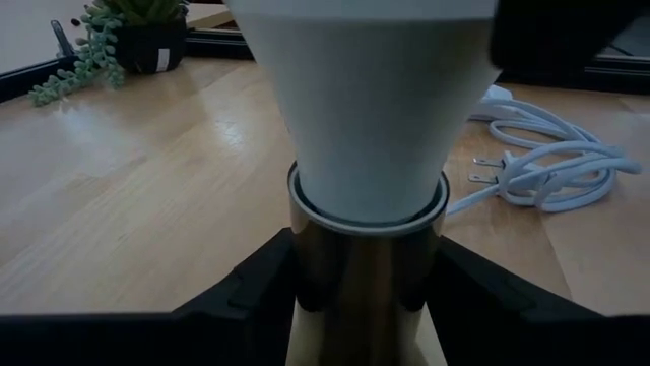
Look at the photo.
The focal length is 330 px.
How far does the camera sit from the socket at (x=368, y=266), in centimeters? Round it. 7 centimeters
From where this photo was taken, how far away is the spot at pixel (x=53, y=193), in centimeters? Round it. 20 centimeters
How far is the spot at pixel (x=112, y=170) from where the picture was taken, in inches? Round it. 9 inches
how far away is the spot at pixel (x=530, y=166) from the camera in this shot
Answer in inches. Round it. 7 inches
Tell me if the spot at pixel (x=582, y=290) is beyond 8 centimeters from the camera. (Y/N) Y
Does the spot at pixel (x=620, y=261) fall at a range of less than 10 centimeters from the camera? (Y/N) N
